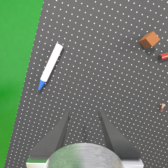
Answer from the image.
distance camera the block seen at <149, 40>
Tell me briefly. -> Looks like 20.7 cm.
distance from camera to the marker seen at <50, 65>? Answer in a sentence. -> That's 23.1 cm.
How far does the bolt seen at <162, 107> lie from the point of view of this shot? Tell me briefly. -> Roughly 26.5 cm.
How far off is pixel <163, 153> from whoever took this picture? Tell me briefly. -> 30.6 cm, roughly.
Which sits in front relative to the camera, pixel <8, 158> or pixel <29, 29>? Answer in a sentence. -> Pretty sure it's pixel <8, 158>.
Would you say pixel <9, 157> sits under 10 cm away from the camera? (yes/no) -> No.
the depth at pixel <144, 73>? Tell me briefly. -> About 25.1 cm.
